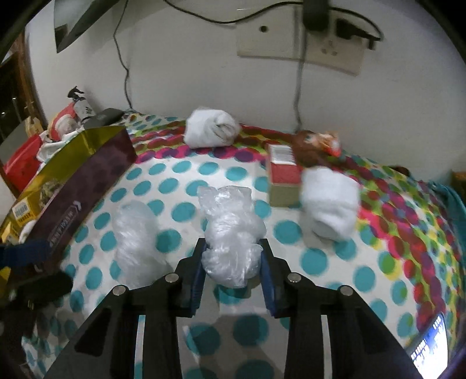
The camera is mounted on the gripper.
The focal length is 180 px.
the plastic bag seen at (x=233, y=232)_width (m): 0.037
